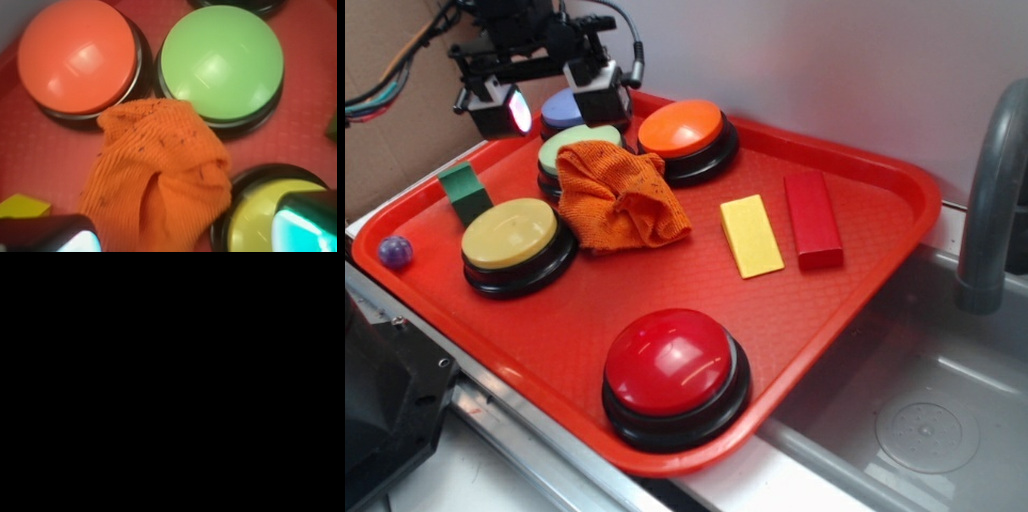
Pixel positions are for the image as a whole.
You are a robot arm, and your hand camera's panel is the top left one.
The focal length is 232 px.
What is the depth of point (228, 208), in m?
0.13
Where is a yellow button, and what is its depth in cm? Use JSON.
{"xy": [261, 243], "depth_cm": 12.2}
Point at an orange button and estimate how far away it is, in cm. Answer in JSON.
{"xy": [77, 47], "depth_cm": 12.8}
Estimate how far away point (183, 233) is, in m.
0.13
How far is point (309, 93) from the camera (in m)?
0.16
